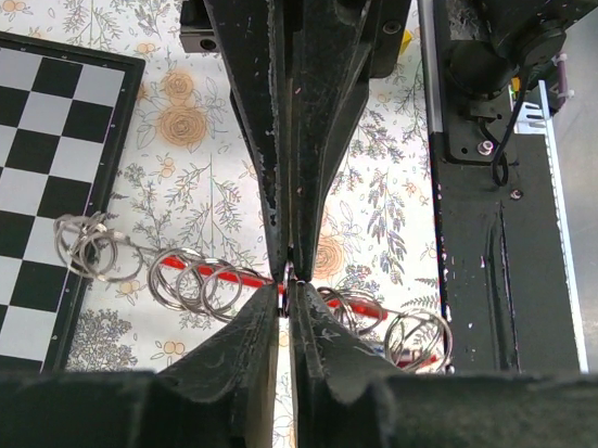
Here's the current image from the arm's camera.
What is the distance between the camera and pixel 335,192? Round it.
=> 43 centimeters
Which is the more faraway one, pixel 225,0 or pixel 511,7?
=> Pixel 511,7
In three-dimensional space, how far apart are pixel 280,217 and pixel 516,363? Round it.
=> 36 centimeters
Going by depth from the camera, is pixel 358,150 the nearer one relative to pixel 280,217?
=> No
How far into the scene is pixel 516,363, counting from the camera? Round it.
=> 40 centimeters
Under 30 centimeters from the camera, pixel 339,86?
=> Yes
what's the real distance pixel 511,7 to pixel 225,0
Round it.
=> 32 centimeters
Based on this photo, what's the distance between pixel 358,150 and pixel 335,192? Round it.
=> 5 centimeters
